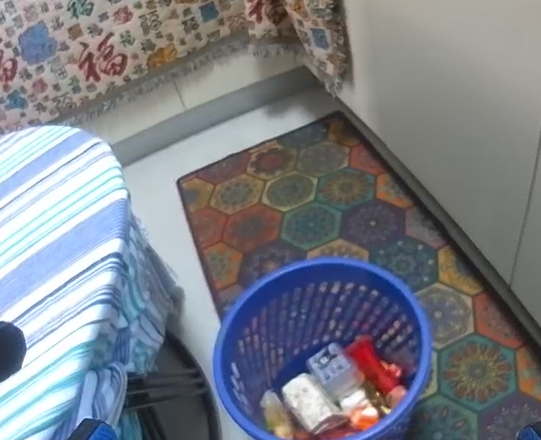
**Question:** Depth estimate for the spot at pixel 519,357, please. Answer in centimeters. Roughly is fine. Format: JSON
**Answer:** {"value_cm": 68}

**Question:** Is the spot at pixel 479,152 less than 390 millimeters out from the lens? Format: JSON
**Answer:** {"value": false}

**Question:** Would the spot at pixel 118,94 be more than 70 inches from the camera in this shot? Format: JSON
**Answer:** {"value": false}

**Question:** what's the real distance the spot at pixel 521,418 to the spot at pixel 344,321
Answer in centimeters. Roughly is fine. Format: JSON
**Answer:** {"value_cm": 32}

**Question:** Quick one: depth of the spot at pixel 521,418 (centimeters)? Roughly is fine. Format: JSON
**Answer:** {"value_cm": 61}

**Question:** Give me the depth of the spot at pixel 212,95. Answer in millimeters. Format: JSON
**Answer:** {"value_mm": 1278}

